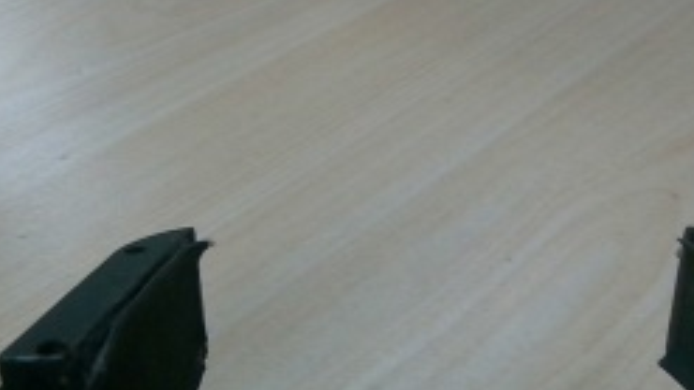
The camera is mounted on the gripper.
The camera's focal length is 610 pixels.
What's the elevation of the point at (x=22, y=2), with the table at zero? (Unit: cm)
0.0 cm
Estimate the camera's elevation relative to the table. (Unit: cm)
12.6 cm
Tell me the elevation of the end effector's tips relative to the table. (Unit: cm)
3.5 cm
